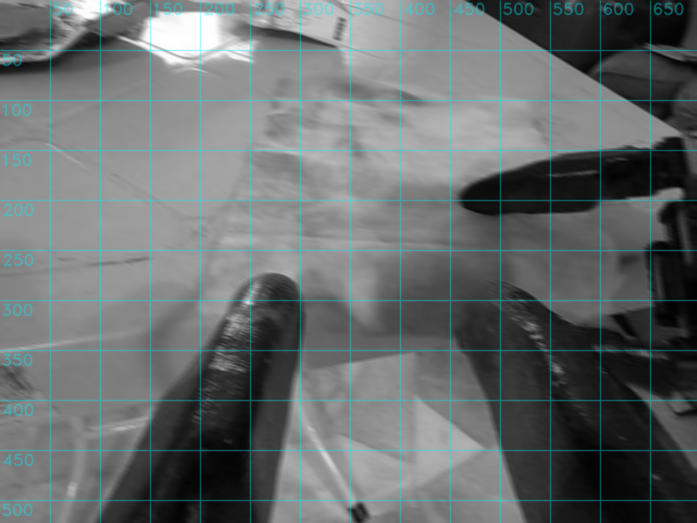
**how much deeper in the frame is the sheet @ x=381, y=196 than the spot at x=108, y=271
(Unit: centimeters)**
5.0 cm

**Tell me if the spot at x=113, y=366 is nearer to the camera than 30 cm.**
yes

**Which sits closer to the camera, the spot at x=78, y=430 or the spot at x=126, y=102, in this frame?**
the spot at x=126, y=102

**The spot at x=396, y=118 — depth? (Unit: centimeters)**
25.9 cm

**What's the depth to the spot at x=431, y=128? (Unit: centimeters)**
25.6 cm

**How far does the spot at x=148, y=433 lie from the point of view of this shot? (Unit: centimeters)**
6.0 cm

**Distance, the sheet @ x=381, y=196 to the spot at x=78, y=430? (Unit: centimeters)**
75.1 cm

